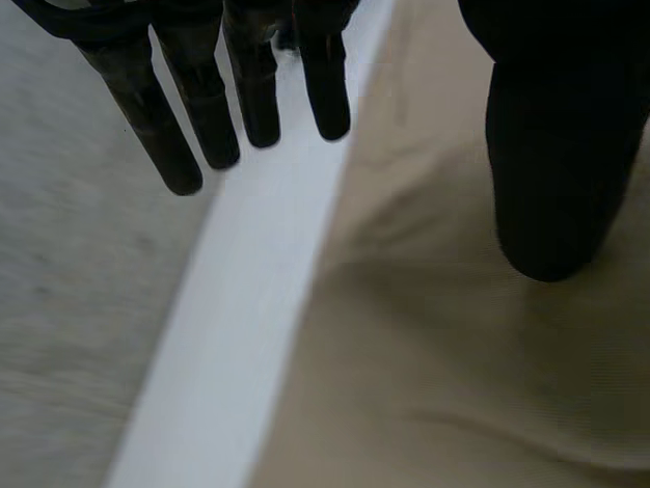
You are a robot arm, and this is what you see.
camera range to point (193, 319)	447 millimetres
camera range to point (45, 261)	491 millimetres
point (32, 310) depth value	465 millimetres
